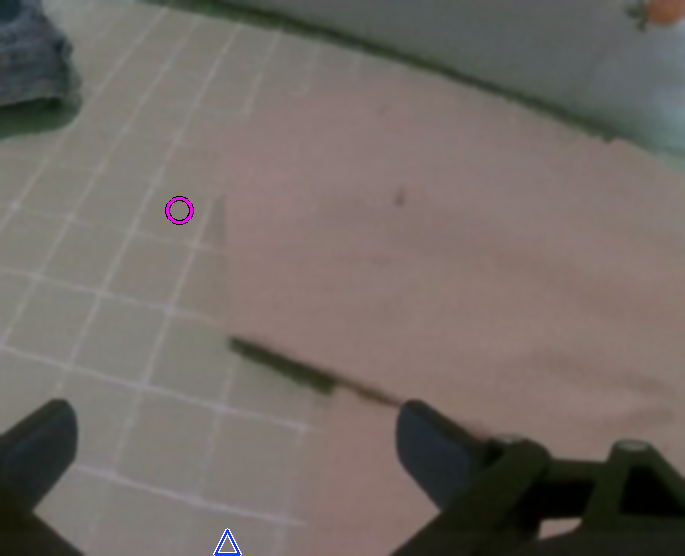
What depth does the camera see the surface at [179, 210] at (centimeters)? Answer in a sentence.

The camera sees the surface at [179, 210] at a depth of 32.4 cm.

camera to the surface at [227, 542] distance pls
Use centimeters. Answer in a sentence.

The z-distance from the camera to the surface at [227, 542] is 21.3 cm.

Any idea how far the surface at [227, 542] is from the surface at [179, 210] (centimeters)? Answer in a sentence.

The vector from the surface at [227, 542] to the surface at [179, 210] has a length of 19.4 cm.

